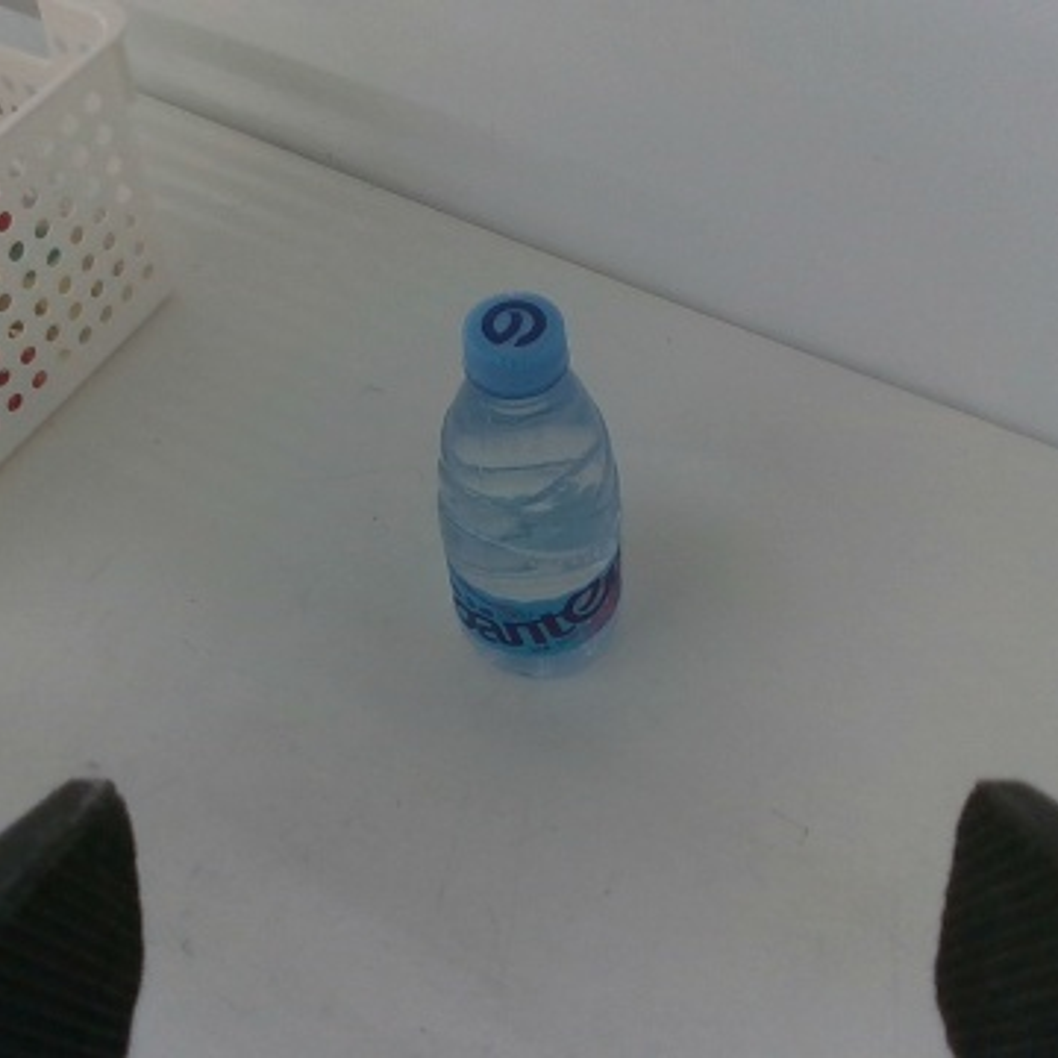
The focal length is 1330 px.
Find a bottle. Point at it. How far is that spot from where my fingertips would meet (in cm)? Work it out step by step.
Where the fingertips would meet: at (542, 881), depth ≈ 11.9 cm
Bottle: at (530, 468), depth ≈ 42.2 cm
Forward = object depth - fingertip depth = 42.2 - 11.9 = 30.3 cm
Right of the fingertips ≈ 1.3 cm
Down from the fingertips ≈ -5.0 cm
Distance = √(forward² + right² + down²) = √(30.3² + 1.3² + (-5.0)²) = 30.7 cm
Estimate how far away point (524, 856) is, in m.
0.479
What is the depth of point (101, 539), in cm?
57.5
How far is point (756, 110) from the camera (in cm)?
53.7
